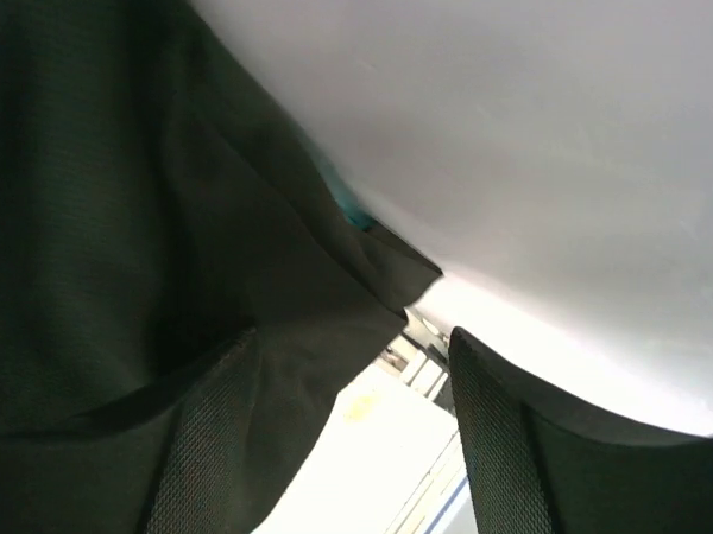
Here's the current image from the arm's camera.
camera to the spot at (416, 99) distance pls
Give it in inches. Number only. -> 3.7
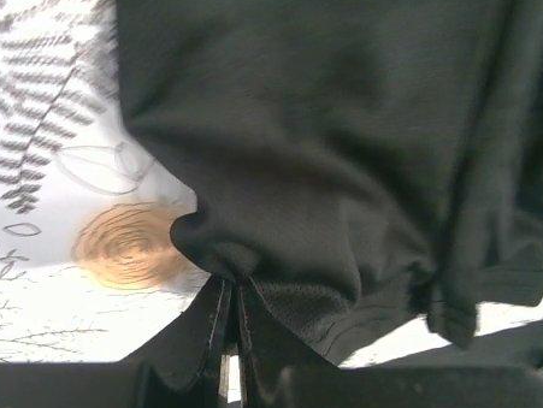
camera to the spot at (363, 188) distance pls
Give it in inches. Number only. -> 6.2
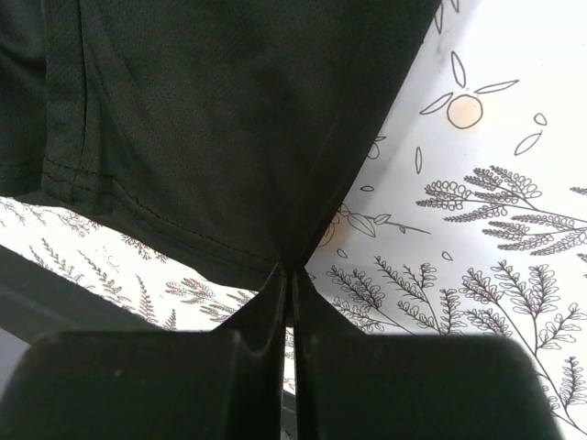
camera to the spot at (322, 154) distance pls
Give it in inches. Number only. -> 4.5
